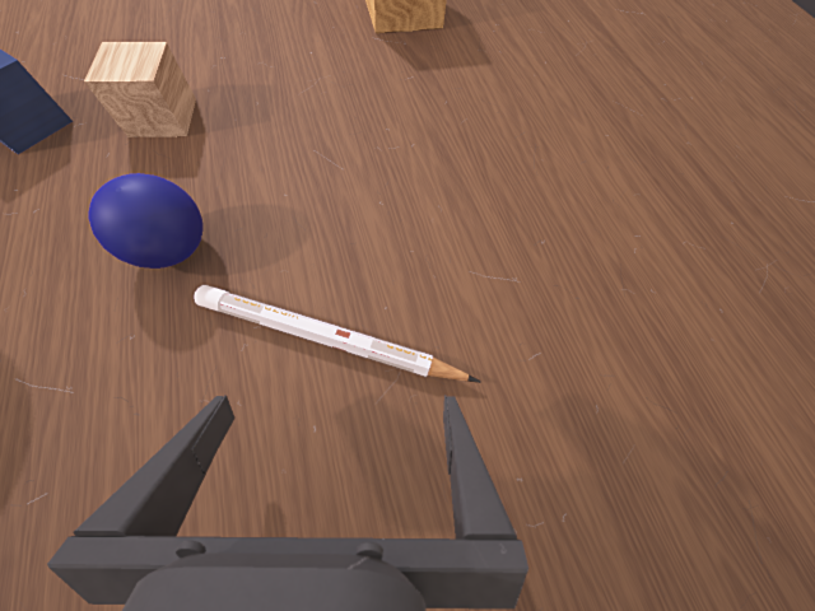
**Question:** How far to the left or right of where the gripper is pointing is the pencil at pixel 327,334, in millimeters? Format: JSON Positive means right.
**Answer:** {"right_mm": -11}

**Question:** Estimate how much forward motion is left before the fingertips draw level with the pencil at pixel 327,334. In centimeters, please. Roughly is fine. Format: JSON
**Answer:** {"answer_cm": 4}

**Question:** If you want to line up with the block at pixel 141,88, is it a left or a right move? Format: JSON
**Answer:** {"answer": "left"}

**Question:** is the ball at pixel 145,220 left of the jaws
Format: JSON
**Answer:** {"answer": true}

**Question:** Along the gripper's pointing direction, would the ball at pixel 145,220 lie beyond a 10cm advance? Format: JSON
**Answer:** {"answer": false}

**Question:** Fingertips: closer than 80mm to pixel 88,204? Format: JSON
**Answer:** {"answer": false}

